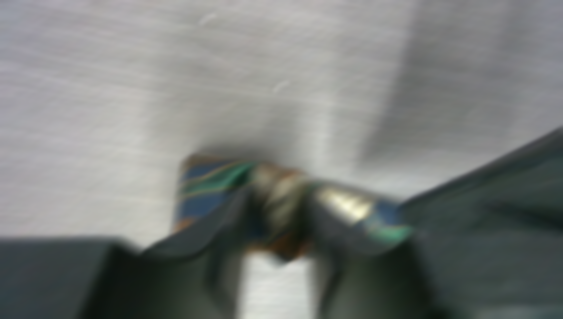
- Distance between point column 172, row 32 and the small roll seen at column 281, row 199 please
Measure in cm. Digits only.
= 11.2
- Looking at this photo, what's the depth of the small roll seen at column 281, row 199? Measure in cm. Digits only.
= 13.4
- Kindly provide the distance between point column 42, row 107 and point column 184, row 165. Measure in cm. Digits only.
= 9.0
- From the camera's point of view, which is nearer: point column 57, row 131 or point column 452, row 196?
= point column 452, row 196
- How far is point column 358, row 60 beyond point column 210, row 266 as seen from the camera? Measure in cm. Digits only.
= 10.3
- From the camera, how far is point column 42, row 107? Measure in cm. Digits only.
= 16.1
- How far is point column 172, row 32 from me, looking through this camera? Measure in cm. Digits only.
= 16.0
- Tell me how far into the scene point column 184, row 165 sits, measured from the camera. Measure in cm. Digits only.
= 15.5
